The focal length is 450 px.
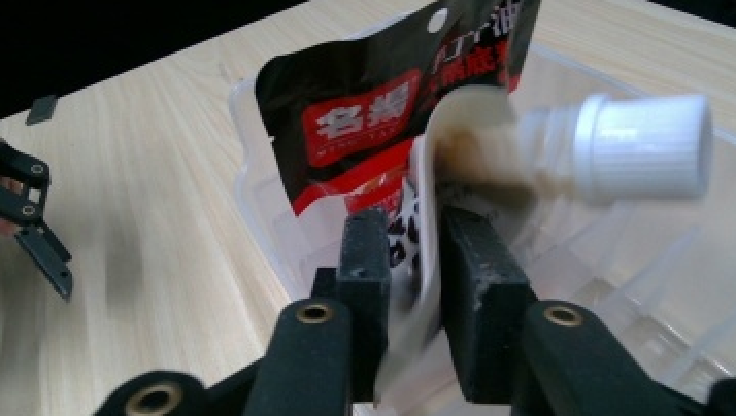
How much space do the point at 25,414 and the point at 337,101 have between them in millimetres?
222

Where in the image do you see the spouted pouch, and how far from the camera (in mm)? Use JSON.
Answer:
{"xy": [427, 184], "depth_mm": 89}

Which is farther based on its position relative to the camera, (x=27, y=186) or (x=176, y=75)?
(x=176, y=75)

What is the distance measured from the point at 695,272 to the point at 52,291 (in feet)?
1.10

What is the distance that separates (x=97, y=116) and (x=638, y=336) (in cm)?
44.6

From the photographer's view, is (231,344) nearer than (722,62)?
Yes

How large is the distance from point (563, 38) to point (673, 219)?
0.850 feet

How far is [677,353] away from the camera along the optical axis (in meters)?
0.19

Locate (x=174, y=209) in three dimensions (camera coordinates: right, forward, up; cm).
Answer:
(-13.1, 30.4, -0.1)

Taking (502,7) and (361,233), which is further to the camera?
(502,7)

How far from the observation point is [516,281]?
71 mm

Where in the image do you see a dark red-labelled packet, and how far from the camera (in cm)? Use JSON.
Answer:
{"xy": [376, 118], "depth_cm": 15.0}

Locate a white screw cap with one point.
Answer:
(644, 147)

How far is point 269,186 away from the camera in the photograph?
0.21 metres

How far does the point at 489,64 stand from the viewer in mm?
166

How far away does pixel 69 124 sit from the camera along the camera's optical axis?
40.6 cm

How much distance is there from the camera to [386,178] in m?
0.17

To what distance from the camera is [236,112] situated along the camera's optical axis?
0.720 feet

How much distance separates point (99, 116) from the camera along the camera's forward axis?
1.339 feet

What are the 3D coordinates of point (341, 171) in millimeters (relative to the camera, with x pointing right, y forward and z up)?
(-10, 164, 13)
